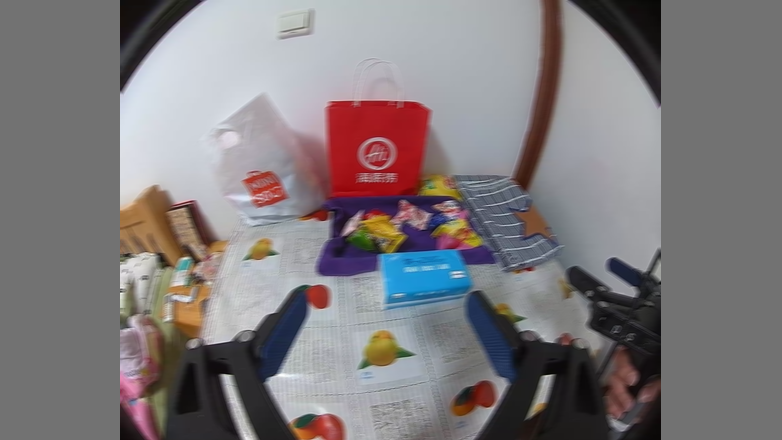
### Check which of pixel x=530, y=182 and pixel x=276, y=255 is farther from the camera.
pixel x=530, y=182

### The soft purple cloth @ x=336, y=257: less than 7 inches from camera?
no

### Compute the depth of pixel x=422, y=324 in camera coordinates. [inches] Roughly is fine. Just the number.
13

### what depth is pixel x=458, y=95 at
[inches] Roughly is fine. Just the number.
19

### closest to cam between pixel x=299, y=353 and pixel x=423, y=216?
pixel x=299, y=353

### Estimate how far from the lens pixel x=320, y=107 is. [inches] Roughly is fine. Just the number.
18

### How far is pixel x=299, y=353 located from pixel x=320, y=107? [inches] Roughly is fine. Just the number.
22

